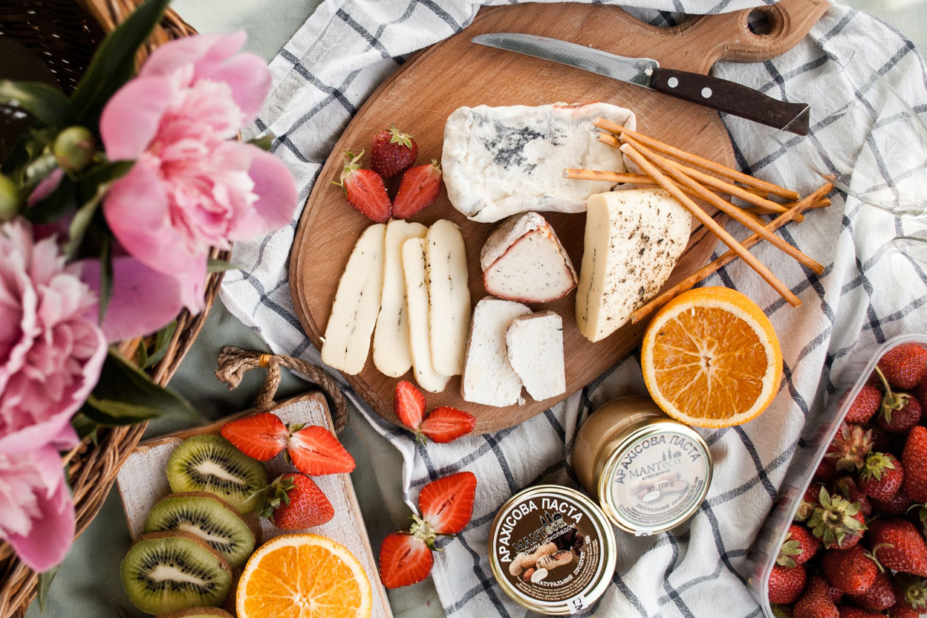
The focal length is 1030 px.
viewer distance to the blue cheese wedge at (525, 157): 55.8 cm
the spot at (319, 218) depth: 57.7 cm
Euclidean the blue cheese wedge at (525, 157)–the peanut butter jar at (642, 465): 17.9 cm
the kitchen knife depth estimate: 56.6 cm
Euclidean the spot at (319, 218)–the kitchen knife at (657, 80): 20.1 cm
